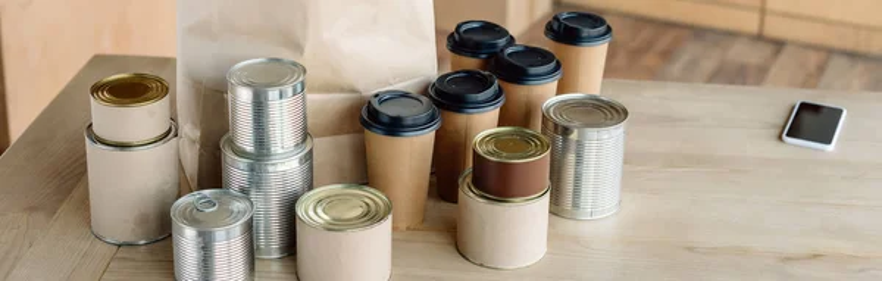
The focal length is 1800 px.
Q: Tell me the actual length of the metal tin can at (585, 155). [cm] Format: JSON
A: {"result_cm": 14}
Q: Guess the length of the pull-tab can lid at (212, 211). [cm] Format: JSON
A: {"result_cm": 8}
Q: What does the tin can lid at (344, 208) measure lengthwise (cm)? Format: JSON
A: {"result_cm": 10}
Q: What's the metal tin can at (585, 155)'s width (cm)? Format: JSON
A: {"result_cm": 8}
Q: What is the distance between the tin can lid at (344, 208) and the metal tin can at (585, 155), measured point to point (cm)? Format: JSON
A: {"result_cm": 29}
